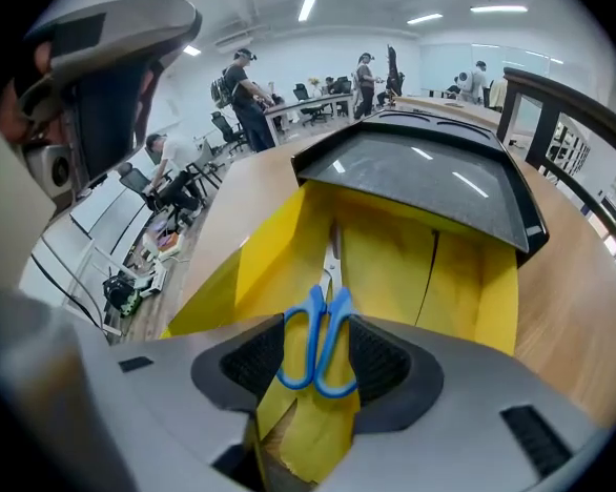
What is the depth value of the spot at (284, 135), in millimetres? Around 3159 mm.
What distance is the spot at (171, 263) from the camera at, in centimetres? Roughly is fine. Around 136 cm.
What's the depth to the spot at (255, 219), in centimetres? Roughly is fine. Around 22 cm.
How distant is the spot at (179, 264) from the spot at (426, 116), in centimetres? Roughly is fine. Around 189 cm.
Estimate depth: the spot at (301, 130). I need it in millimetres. Around 3107 mm.
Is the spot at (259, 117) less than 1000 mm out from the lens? No.
